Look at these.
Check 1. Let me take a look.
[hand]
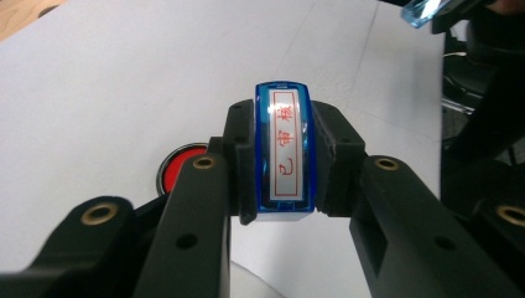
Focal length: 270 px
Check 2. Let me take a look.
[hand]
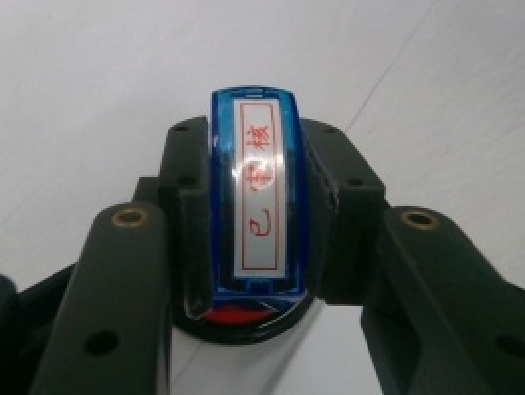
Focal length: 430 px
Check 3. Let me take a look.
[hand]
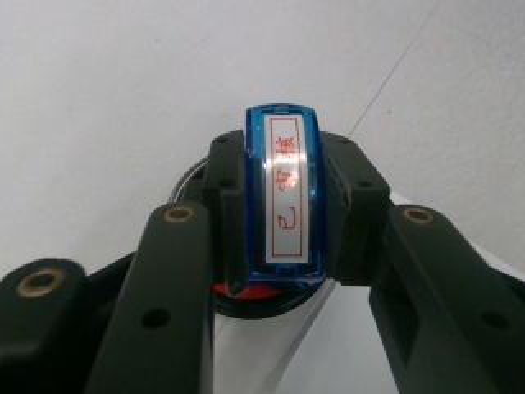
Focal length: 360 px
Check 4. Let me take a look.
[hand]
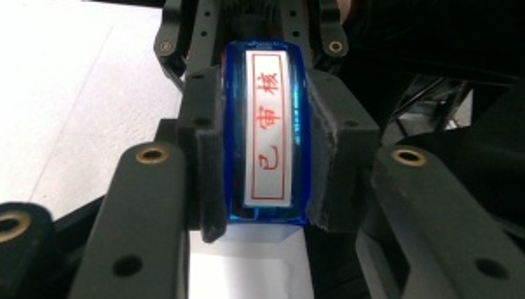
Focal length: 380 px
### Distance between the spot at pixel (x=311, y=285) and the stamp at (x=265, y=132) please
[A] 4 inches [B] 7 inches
B

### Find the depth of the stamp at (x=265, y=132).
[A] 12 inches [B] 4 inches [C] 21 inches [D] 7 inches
B

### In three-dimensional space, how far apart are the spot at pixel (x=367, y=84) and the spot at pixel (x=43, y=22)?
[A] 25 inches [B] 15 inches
B

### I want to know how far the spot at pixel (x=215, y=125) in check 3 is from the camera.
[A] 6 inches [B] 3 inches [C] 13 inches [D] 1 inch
A

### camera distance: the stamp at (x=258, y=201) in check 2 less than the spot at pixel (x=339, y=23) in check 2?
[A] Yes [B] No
A

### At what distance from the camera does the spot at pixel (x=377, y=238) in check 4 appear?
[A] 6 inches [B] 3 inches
B

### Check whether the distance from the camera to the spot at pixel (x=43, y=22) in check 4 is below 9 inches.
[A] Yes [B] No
B

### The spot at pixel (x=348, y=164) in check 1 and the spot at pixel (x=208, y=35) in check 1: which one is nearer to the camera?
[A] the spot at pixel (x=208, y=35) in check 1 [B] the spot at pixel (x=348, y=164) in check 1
B

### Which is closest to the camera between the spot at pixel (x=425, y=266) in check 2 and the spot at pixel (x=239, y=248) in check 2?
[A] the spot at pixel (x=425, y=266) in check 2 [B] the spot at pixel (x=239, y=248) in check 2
A

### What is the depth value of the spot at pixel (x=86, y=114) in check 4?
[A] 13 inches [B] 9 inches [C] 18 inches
A

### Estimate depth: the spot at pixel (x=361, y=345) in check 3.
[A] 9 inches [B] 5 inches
B

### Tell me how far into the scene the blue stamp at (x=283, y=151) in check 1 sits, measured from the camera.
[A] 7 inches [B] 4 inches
B

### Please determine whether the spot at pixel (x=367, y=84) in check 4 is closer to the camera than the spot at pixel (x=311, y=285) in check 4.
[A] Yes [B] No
B

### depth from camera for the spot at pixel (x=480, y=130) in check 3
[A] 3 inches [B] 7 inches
B

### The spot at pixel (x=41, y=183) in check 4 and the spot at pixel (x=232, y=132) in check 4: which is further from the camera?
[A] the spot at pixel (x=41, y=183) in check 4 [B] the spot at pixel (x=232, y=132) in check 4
A

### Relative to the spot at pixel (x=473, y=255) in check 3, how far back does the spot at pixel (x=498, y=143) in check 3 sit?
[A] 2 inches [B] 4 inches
B

